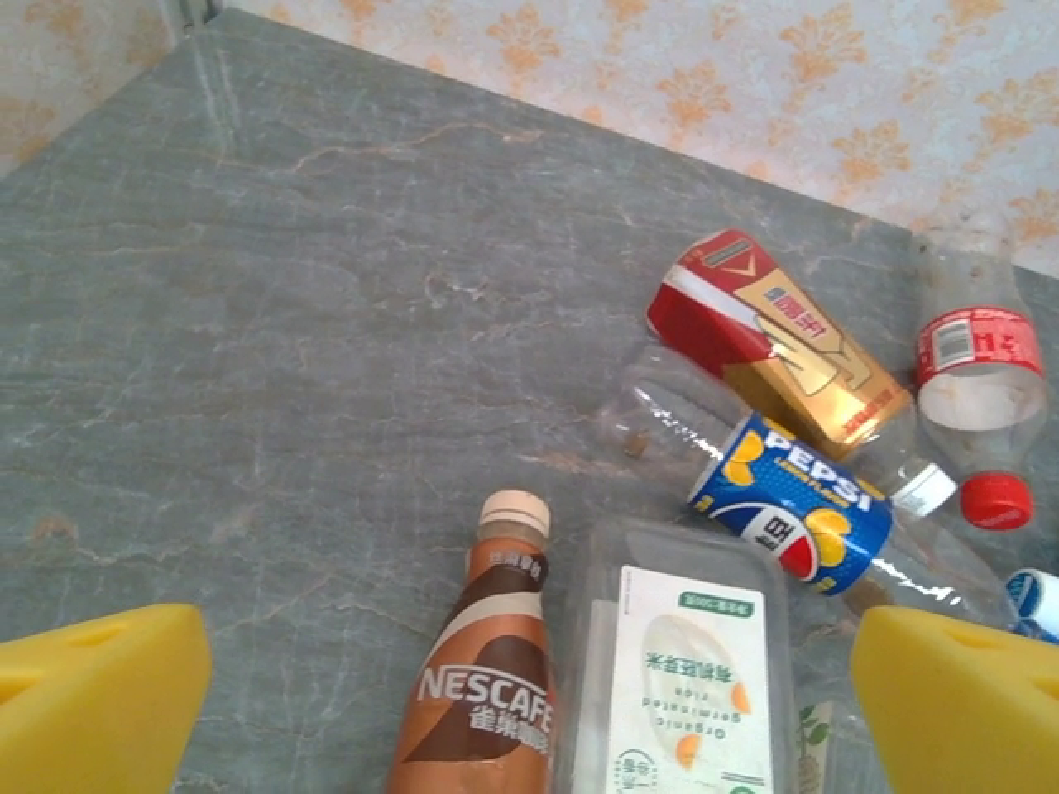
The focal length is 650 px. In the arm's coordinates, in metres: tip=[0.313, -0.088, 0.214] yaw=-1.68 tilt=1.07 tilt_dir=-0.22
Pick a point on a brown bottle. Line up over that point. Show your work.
Brown bottle: at (480, 715)
Going straight down, the gripper lands at: (445, 756)
Gap right in the picture ≈ 0.011 m
Gap up in the picture ≈ 0.012 m
Picture right, in the arm's axes = (cos(yaw), sin(yaw)) = (cos(-1.68), sin(-1.68)) = (-0.109, -0.994)
Picture up, in the arm's axes = (-sin(yaw), cos(yaw)) = (0.994, -0.109)
Move = gap right × picture right + gap up × picture up = 0.011 × (-0.109, -0.994) + 0.012 × (0.994, -0.109) = (0.011, -0.012) m
New position = tip + move = (0.313, -0.088) + (0.011, -0.012) = (0.324, -0.100) m
Length of the move = √(0.011² + (-0.012)²) = 0.016 m
Lined up before the move (within 0.02 m)? 0.016 < 0.02, so yes
